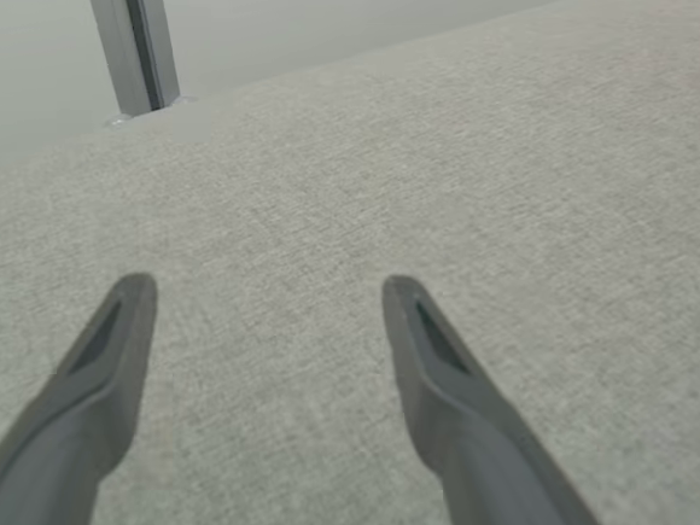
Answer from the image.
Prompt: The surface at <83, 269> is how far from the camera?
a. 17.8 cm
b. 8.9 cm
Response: a.

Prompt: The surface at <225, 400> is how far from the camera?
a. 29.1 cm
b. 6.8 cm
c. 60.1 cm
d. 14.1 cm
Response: d.

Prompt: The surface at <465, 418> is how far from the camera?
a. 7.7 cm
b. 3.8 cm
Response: a.

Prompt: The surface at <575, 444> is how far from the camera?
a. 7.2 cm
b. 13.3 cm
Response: b.

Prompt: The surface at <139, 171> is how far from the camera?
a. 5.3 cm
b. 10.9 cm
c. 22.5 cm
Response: c.

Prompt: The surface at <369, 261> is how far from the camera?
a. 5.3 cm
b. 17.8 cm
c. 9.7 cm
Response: b.

